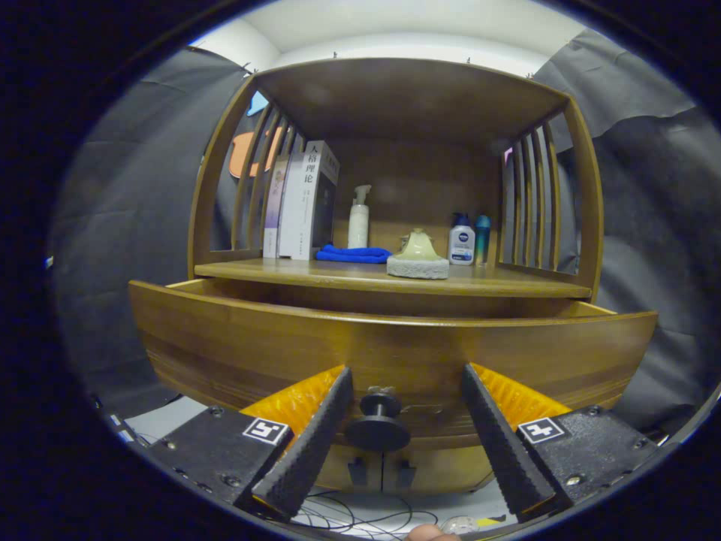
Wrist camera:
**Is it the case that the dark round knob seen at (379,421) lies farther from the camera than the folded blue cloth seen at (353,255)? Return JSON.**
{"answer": false}

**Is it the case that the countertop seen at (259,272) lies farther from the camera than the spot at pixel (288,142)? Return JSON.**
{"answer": false}

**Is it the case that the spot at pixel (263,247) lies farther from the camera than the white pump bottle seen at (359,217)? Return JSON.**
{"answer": false}

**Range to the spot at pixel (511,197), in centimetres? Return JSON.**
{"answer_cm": 48.2}

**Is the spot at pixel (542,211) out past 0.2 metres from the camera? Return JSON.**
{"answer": true}

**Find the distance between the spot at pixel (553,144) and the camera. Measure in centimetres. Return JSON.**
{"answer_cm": 27.4}

